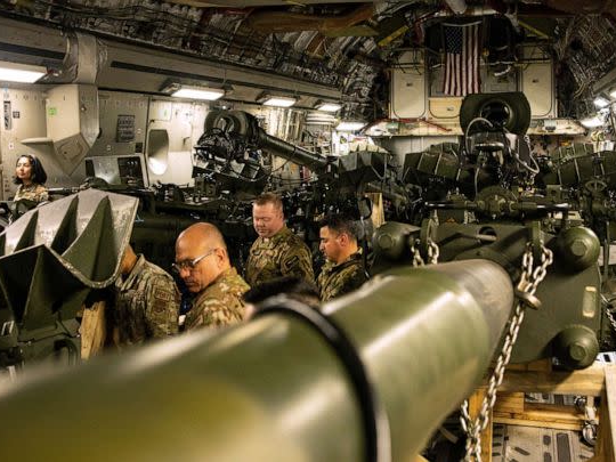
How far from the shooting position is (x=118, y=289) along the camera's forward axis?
410 centimetres

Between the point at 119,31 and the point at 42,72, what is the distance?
1.93 metres

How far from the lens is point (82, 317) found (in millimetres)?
3833

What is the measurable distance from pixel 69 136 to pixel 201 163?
2.21 m

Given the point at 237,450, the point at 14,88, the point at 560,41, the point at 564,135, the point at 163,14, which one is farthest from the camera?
the point at 564,135

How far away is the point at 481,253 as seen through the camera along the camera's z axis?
328 centimetres

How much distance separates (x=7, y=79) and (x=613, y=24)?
1135cm

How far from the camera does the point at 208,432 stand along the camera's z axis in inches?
26.1

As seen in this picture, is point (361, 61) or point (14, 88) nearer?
point (14, 88)

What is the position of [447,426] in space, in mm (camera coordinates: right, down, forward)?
(1082, 1510, 5073)

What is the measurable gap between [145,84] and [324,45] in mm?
7254

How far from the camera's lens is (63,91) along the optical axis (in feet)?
29.2

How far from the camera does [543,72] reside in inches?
860

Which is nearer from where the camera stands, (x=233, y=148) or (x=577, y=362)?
(x=577, y=362)

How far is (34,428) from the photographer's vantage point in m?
0.61

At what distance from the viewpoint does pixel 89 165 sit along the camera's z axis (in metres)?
9.99

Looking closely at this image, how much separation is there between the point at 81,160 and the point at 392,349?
9100 millimetres

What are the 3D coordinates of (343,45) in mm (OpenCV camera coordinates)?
(980, -5065, 17893)

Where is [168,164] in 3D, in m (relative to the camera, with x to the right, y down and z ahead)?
(-2.61, -1.24, 12.32)

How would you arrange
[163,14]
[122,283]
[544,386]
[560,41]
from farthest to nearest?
1. [560,41]
2. [163,14]
3. [122,283]
4. [544,386]

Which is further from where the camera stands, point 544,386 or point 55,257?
point 544,386

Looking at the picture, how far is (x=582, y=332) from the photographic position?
3.29 meters

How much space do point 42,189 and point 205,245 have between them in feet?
15.8
